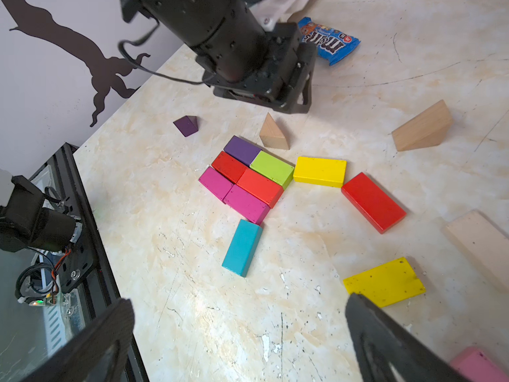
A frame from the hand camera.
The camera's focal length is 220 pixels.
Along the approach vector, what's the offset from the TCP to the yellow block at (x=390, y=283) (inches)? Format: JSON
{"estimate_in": 3.3}
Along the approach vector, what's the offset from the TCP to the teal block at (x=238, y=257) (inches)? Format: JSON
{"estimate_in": 5.7}
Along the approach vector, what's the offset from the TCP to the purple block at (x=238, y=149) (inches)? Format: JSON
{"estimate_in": 10.7}
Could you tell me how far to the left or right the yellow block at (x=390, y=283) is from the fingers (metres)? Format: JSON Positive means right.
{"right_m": 0.141}
